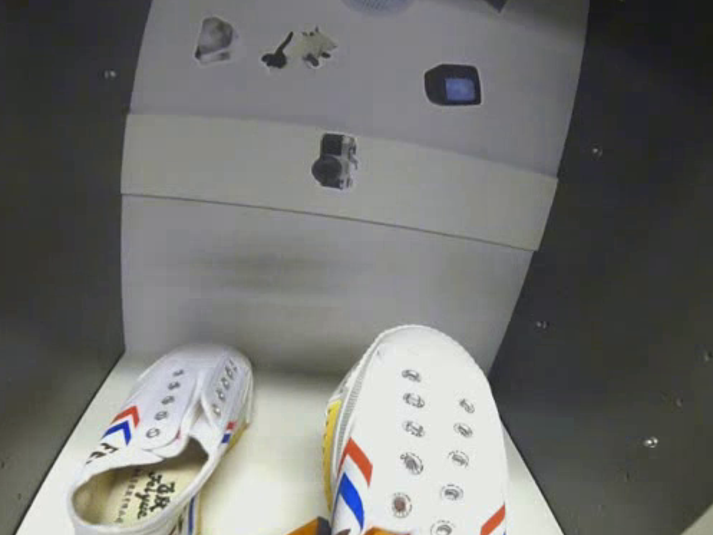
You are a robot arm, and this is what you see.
Depth check: which is nearer the camera, the back panel at (342, 124) or the shelf floor at (270, 496)? Answer in a sentence.
Between the shelf floor at (270, 496) and the back panel at (342, 124), the nearer to the camera turns out to be the shelf floor.
Tell me the distance between the shelf floor at (270, 496) and the back panel at (342, 124). I need it in centimetres. No need to be exact. Answer in a sentence.
distance from the shelf floor at (270, 496) to the back panel at (342, 124) is roughly 30 cm
Depth-wise, the spot at (208, 324) or the spot at (693, 251): which comes first? Answer in a sentence.
Checking the spot at (208, 324) against the spot at (693, 251), the one with less depth is the spot at (693, 251).
Estimate the distance from the camera to the spot at (73, 326). I need it in centimetres. No need to be exact. Tell me briefly.
The depth of the spot at (73, 326) is 27 cm.
what is distance between the spot at (159, 303) and the spot at (106, 210)
I need it in centimetres. No need to be exact. Answer in a sentence.
The segment joining the spot at (159, 303) and the spot at (106, 210) has a length of 11 cm.
